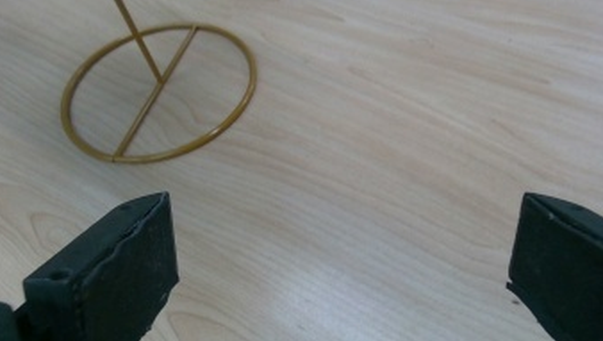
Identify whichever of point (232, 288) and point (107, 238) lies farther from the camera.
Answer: point (232, 288)
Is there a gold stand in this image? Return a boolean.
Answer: True
